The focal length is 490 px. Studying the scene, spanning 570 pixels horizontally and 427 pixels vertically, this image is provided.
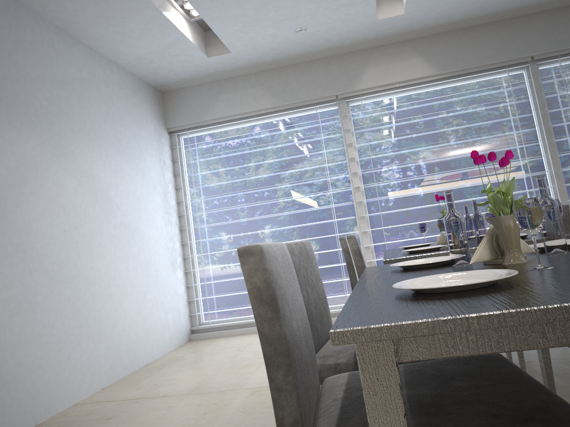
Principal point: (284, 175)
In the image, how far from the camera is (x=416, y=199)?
4.61 meters

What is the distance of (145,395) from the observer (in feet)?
9.67

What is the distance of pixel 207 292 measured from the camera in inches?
190

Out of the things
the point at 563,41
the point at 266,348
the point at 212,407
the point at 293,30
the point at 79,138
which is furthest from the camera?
the point at 563,41

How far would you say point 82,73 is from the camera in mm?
3668

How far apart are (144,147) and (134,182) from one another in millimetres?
427

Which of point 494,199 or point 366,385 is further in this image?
point 494,199

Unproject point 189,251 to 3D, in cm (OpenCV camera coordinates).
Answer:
(-96, 76, 492)

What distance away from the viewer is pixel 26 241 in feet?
9.22

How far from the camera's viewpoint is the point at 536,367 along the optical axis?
7.87 feet

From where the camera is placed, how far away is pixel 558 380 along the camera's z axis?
218 cm

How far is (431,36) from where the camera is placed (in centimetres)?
460

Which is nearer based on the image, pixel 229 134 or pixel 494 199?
pixel 494 199

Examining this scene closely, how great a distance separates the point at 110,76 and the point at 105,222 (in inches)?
49.3

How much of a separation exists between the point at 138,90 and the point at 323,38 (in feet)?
5.78

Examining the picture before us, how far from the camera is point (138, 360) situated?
377cm

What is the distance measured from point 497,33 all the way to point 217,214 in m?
3.16

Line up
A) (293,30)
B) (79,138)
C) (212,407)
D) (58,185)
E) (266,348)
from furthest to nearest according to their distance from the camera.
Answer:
1. (293,30)
2. (79,138)
3. (58,185)
4. (212,407)
5. (266,348)

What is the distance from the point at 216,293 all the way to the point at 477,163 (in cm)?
410

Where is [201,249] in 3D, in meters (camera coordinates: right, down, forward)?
(-0.85, 0.75, 4.98)

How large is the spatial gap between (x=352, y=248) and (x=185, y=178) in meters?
3.13

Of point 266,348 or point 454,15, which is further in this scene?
point 454,15

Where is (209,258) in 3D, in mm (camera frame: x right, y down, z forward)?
(-764, 846, 4948)
